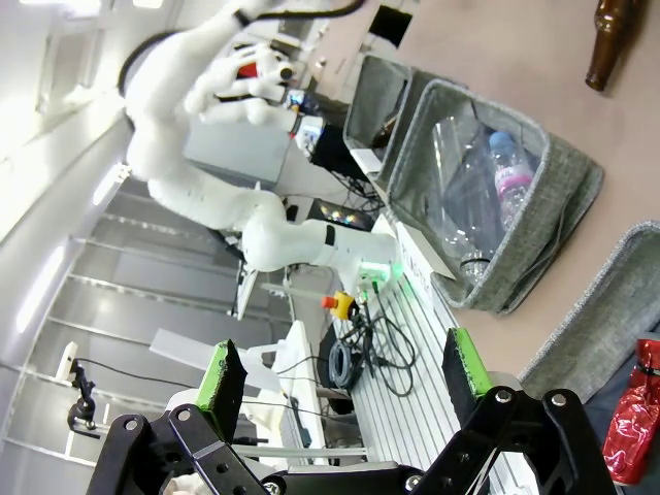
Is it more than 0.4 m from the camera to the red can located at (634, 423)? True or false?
false
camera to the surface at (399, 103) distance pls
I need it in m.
Looks like 0.808 m.
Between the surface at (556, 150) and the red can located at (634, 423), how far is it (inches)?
Close to 10.1 in.
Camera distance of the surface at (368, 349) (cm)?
Estimated at 97.3 cm.
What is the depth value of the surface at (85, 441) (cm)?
Roughly 238.8 cm from the viewpoint.
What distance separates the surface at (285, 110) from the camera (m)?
1.887 m from the camera.
